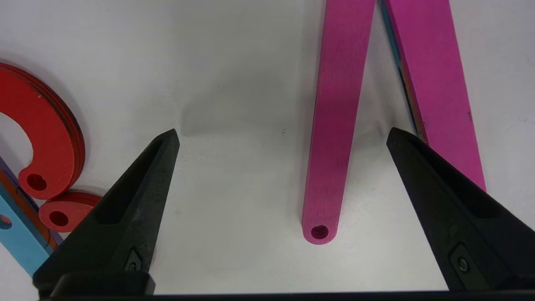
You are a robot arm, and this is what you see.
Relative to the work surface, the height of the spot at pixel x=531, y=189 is 0 millimeters.
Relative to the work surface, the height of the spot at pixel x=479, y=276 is 67 millimeters.
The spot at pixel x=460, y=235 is 58 millimeters above the work surface.
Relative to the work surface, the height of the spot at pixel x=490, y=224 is 62 millimeters.
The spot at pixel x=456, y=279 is 60 millimeters above the work surface.
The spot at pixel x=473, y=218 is 59 millimeters above the work surface.
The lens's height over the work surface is 122 millimeters.
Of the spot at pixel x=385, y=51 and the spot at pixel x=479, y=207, the spot at pixel x=385, y=51 is lower.
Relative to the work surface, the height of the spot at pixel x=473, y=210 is 56 millimeters.
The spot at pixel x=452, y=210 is 54 millimeters above the work surface.
